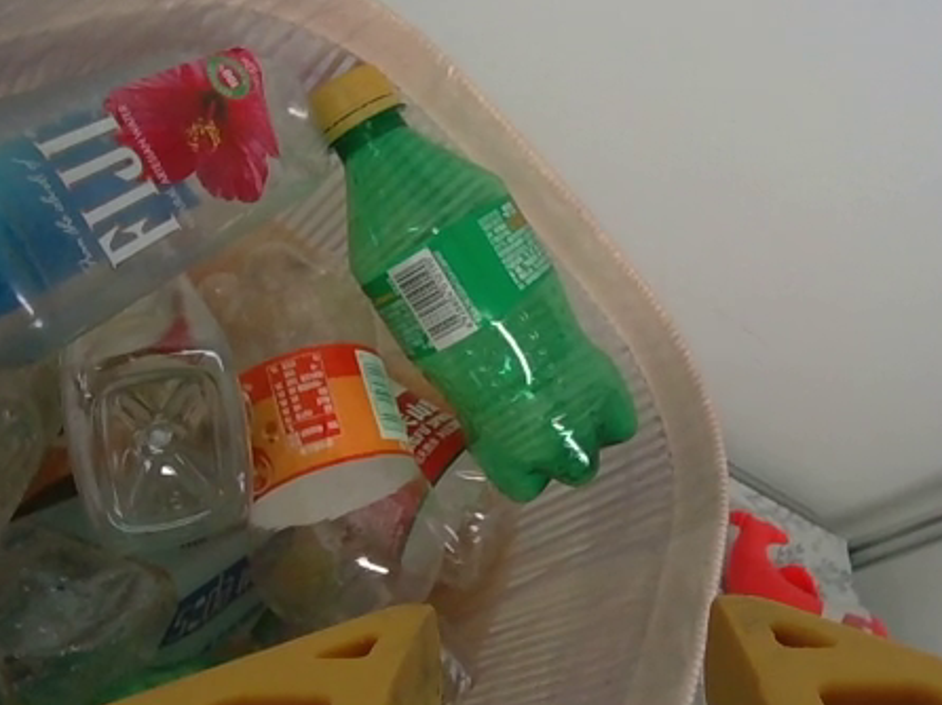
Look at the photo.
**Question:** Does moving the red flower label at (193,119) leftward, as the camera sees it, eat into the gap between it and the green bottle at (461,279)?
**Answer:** no

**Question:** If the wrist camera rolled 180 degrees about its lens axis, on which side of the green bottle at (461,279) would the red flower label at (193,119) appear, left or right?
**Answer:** right

